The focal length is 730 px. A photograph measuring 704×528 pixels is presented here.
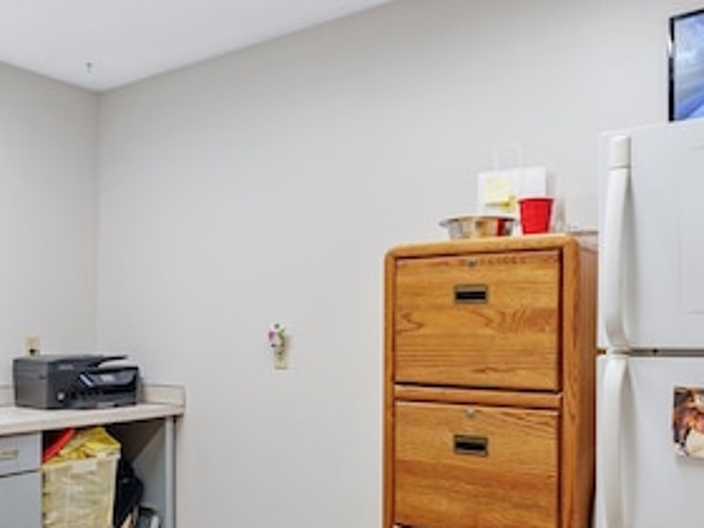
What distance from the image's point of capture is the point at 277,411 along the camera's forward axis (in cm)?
311

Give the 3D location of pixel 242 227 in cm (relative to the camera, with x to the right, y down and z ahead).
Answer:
(-49, -15, 333)

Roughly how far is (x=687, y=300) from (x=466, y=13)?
1541 mm

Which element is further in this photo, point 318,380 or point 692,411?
point 318,380

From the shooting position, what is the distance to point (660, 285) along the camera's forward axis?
164cm

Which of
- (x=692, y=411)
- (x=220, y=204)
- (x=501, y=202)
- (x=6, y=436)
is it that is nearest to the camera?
(x=692, y=411)

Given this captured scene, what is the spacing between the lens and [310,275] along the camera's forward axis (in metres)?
3.05

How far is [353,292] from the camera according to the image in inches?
115

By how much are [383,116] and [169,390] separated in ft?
5.54

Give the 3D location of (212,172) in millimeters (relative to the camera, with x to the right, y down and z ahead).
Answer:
(-650, -416, 3476)

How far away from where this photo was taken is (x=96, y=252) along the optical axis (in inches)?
156

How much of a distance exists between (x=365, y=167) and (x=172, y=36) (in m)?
1.09

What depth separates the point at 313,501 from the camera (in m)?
2.95

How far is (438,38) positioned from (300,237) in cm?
95

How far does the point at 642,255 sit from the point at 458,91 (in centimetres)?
124

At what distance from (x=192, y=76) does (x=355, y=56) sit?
0.98 meters

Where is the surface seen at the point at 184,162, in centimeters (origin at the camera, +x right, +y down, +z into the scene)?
(-80, -48, 359)

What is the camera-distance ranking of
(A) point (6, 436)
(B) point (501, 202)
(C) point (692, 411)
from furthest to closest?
(A) point (6, 436)
(B) point (501, 202)
(C) point (692, 411)

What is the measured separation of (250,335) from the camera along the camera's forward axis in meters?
3.24

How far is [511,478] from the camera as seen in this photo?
1836 mm

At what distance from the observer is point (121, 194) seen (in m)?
3.88

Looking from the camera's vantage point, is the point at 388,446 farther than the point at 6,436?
No

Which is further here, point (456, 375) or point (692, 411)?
point (456, 375)
